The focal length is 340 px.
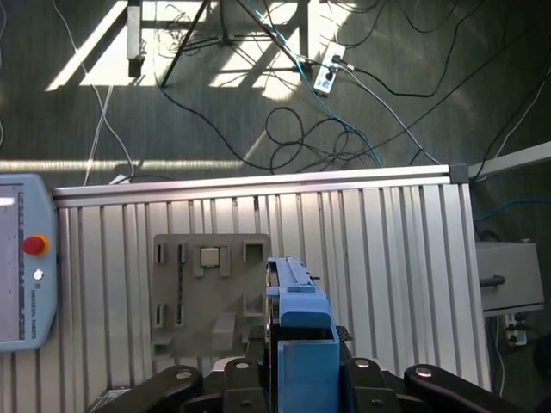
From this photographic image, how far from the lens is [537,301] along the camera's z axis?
3.711 feet

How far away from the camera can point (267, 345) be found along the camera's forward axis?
132mm

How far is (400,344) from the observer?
0.64 metres

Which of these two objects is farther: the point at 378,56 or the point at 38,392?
the point at 378,56

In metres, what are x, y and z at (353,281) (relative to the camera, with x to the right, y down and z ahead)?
(0.149, 0.134, 0.638)

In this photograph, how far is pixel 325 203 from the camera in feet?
2.12

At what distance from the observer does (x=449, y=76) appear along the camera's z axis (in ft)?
5.20

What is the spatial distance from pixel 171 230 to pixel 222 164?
892 mm

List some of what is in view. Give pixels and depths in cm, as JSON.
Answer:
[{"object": "pendant", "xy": [26, 262], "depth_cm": 56.6}, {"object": "slatted table", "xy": [387, 259], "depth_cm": 64.5}]

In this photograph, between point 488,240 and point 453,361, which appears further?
point 488,240

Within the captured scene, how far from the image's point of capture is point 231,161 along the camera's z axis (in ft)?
4.88

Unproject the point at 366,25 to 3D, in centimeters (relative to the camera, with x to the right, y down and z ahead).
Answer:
(43.0, -85.8, 157.0)

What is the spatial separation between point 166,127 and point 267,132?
1.437 ft

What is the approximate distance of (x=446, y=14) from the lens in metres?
1.60

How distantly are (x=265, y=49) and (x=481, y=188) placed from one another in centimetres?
116.8

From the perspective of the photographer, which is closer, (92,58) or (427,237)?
(427,237)

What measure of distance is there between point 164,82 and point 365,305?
1306 millimetres

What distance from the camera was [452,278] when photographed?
2.134ft
